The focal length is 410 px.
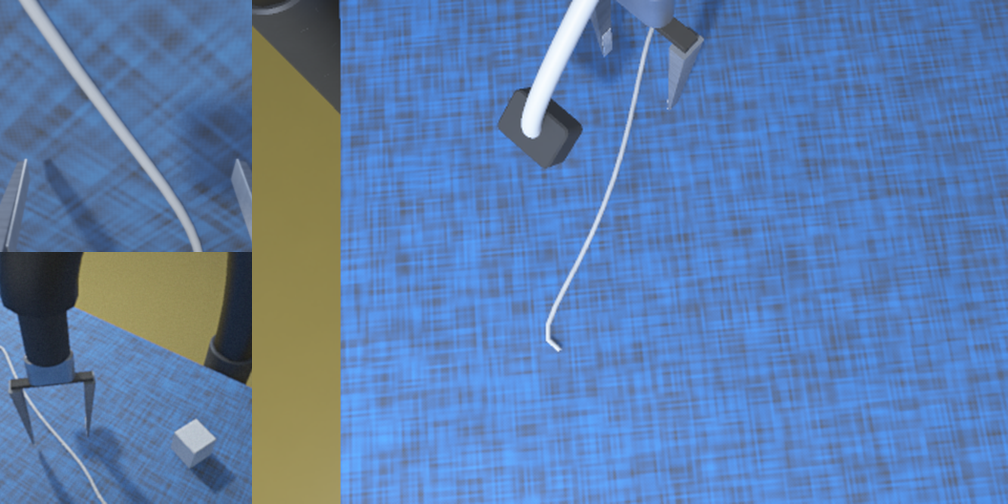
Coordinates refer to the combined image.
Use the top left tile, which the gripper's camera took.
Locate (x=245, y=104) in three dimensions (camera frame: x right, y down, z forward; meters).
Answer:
(0.043, -0.008, 0.151)

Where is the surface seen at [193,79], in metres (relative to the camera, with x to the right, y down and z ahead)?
(0.023, -0.016, 0.143)

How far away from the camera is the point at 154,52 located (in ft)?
0.442

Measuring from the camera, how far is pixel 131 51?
0.440ft

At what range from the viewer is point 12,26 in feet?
0.413

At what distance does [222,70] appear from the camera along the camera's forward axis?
141 mm

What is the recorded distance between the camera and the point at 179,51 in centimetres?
13.5

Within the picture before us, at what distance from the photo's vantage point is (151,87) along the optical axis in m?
0.144

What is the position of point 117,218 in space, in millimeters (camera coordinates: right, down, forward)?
(-4, 43, 191)

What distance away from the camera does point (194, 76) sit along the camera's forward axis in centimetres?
14.2

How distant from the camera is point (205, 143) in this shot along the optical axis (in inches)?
6.39

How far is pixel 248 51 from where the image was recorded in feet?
0.448
